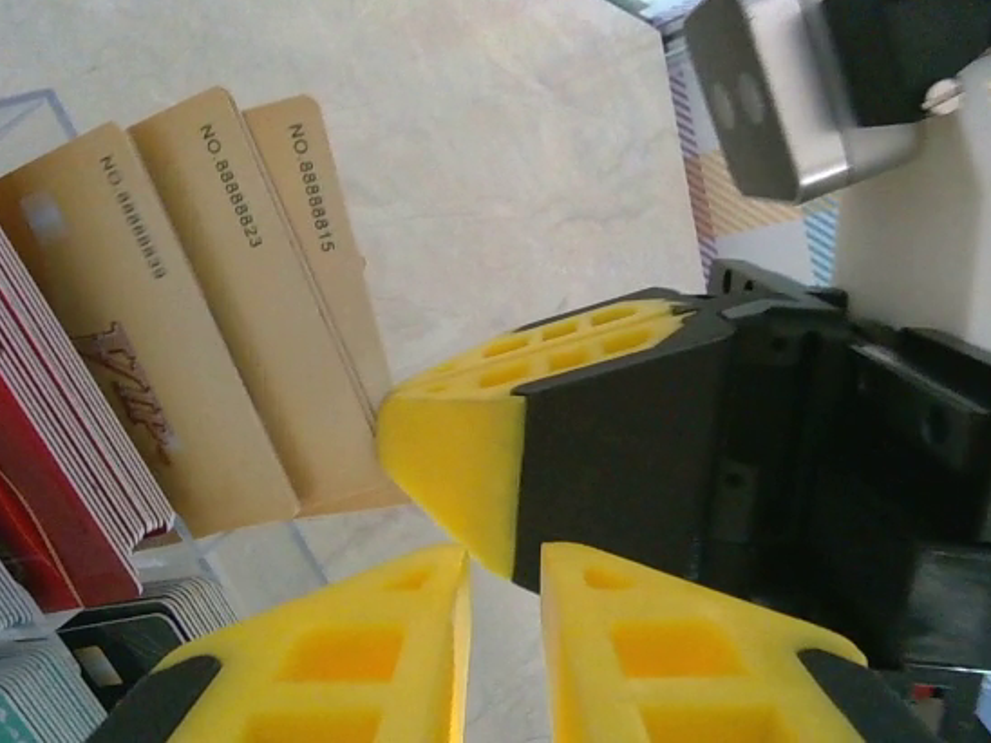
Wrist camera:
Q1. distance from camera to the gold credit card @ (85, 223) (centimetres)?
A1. 14.0 centimetres

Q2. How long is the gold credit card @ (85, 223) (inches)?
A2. 3.3 inches

